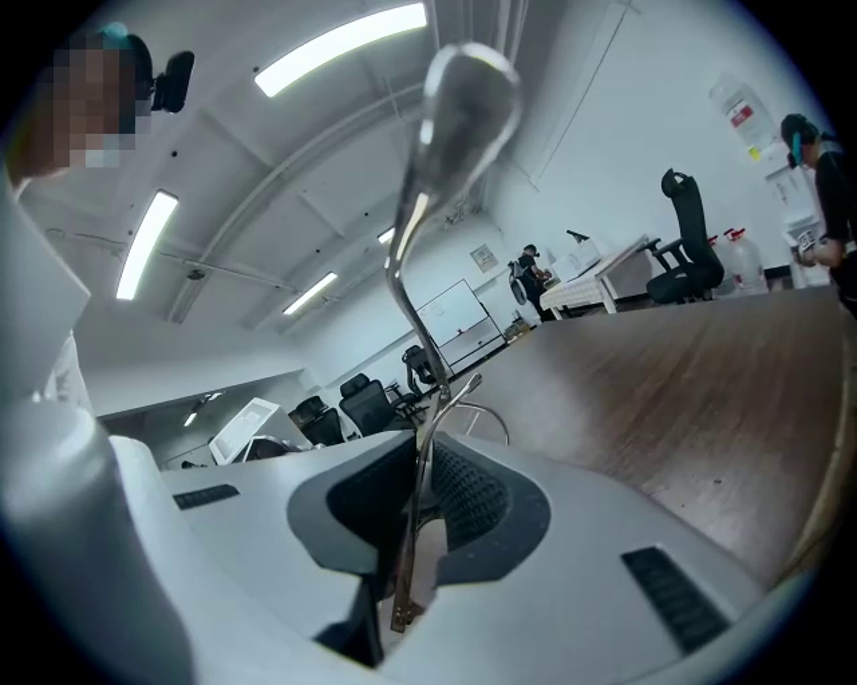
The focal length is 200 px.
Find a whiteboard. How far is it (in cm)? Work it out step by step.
Position in the image: (457, 311)
Edge pixels: (439, 295), (463, 330)
Size in pixels = √((463 - 439)² + (330 - 295)²) = 42 px
Real size ≈ 84.4 cm
Distance = focal length × real size / size in pixels = 200 × 84.4 / 42 = 401.9 cm
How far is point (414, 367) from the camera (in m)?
3.81
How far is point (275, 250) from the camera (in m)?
2.61
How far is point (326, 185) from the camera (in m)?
2.18
